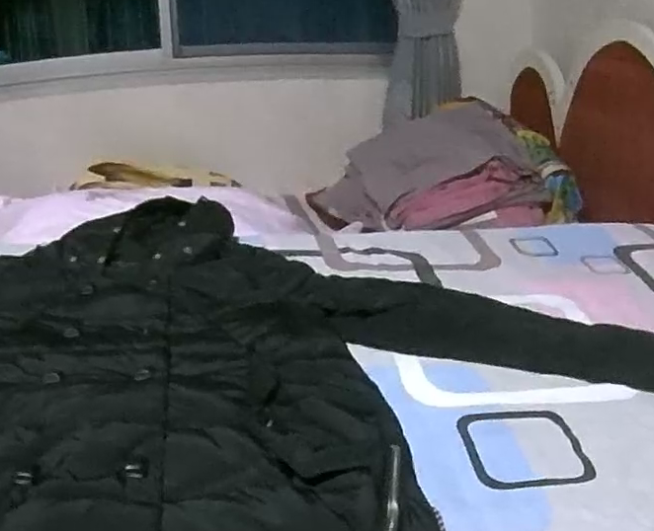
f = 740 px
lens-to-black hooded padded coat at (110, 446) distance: 495mm
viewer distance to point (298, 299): 825mm
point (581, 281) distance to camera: 979mm
